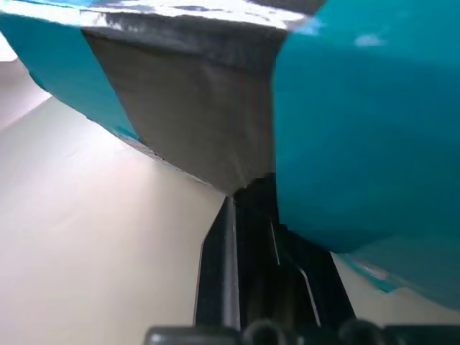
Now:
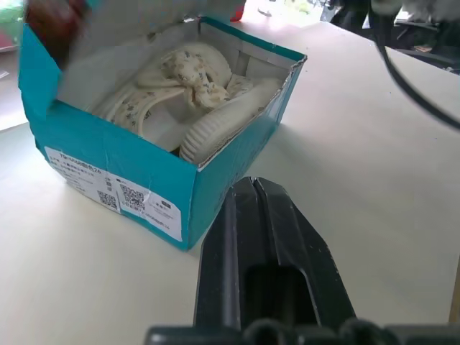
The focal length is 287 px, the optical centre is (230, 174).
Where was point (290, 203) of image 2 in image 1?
on the gripper
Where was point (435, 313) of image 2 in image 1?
out of view
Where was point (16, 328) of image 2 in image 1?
out of view
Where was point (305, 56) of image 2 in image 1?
out of view
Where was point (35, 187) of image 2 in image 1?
[97, 164]
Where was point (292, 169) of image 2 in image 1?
out of view
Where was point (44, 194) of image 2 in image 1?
[109, 174]
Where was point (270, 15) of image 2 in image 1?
out of view
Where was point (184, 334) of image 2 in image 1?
on the gripper
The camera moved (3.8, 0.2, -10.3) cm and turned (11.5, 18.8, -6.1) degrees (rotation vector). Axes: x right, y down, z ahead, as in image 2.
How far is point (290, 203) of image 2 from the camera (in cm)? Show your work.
Match in image 1: it moves with the camera, so can't triangulate
Estimated depth: about 7.6 cm
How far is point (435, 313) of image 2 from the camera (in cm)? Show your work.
Match in image 1: out of view, so can't triangulate
Estimated depth: about 20.6 cm
